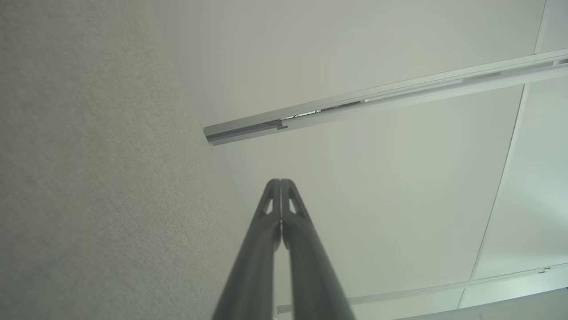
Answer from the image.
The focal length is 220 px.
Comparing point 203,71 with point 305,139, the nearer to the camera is point 203,71.
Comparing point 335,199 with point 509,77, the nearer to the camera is point 509,77.
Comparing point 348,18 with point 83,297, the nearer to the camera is point 83,297.
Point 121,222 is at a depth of 17.6 cm.
